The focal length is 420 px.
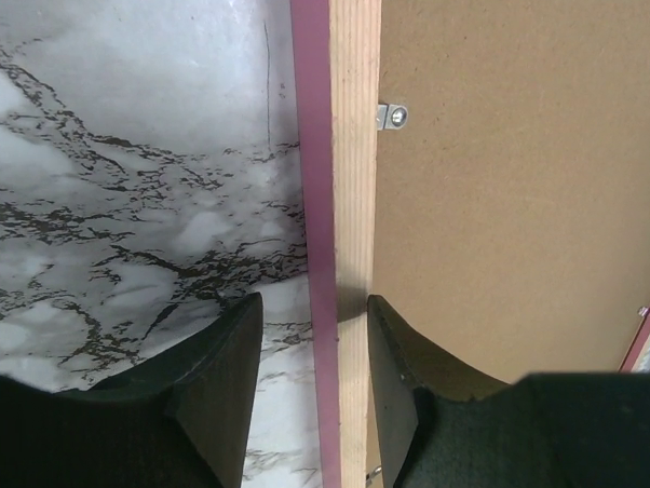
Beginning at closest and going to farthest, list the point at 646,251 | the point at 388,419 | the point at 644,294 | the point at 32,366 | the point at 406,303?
1. the point at 388,419
2. the point at 32,366
3. the point at 406,303
4. the point at 646,251
5. the point at 644,294

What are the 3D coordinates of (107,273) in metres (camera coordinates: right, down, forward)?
(-0.062, 0.008, 0.121)

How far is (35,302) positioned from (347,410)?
0.398 feet

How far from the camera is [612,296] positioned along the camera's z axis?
0.306 metres

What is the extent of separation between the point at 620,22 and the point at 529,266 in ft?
0.386

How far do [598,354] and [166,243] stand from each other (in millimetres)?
370

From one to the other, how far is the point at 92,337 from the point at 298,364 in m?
0.081

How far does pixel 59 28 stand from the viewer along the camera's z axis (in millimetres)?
92

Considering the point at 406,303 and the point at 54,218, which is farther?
the point at 406,303

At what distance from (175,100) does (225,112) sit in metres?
0.013

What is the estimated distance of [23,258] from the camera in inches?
4.26

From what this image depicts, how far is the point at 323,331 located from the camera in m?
0.163

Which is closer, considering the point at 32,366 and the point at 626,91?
the point at 32,366

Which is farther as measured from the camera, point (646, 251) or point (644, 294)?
point (644, 294)

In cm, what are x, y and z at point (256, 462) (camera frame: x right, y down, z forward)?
(-3.2, 10.2, 19.5)

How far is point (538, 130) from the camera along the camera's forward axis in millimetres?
178

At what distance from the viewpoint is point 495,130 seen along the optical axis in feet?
0.544

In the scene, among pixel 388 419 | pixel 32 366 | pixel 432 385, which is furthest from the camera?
pixel 32 366

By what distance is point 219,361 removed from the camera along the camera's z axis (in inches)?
3.58

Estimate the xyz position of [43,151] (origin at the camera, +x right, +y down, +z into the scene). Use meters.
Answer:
(-0.066, -0.022, 0.100)

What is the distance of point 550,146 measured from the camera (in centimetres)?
18.7

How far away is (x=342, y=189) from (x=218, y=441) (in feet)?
0.243

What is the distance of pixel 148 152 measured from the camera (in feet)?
0.367
